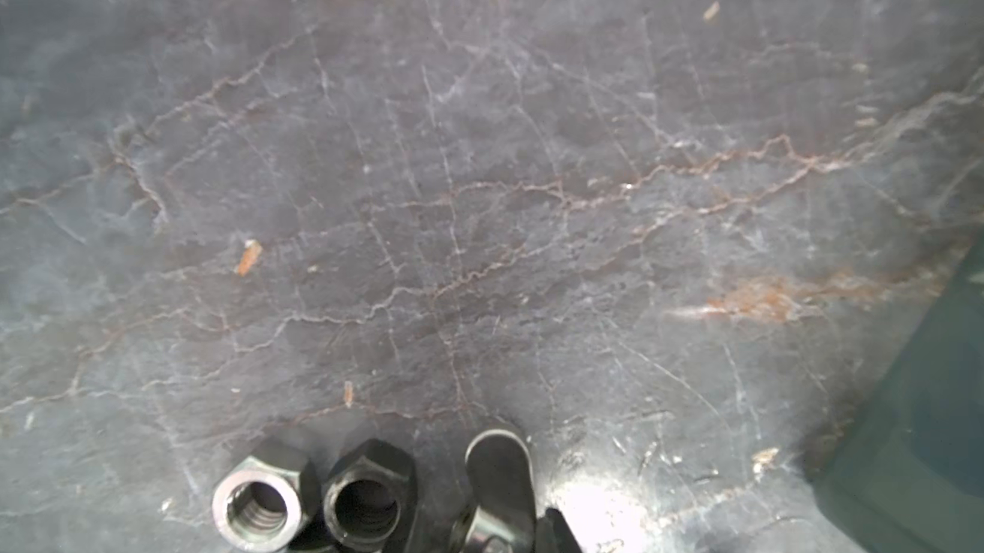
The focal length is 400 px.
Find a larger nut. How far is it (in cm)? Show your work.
Location: (267, 501)
Edges: (236, 467), (299, 530)
Size in pixels = √((299 − 236)² + (530 − 467)²) = 89 px
Actual size ≈ 2.1 cm
Distance from the camera = focal length × actual size / size in pixels = 400 × 2.1 / 89 = 9.4 cm
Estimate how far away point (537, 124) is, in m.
0.094
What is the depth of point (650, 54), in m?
0.092
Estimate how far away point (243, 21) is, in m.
0.089
